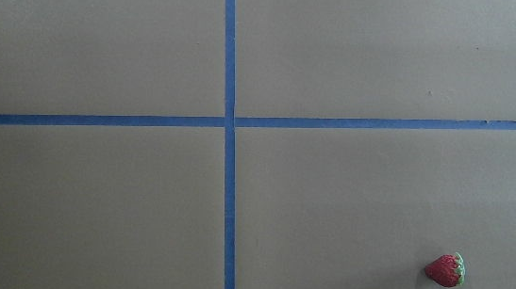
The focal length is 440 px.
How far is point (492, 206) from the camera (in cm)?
45.4
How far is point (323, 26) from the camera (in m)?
0.450
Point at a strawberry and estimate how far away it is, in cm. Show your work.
Location: (447, 270)
Opposite edges: (426, 275), (464, 267)
Apparent size = √((464 - 426)² + (275 - 267)²) = 39 px
Physical size ≈ 3.7 cm
Distance from the camera = focal length × physical size / apparent size = 440 × 3.7 / 39 = 41.7 cm
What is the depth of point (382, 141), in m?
0.448
